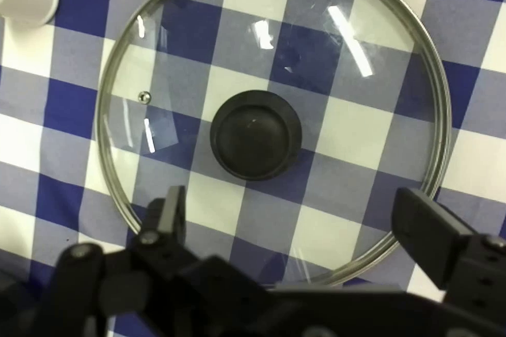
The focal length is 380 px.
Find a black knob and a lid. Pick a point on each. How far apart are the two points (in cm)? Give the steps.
Black knob: pixel (255, 126), depth ≈ 21.9 cm
Lid: pixel (274, 106), depth ≈ 22.9 cm
Offset in the image plane ≈ 1.8 cm
Depth offset = 22.9 - 21.9 = 1.0 cm
Total distance = √(offset in the image plane² + depth offset²) = √(1.8² + 1.0²) = 2.1 cm
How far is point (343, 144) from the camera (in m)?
0.266
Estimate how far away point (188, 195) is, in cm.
29.8
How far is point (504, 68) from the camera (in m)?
0.240
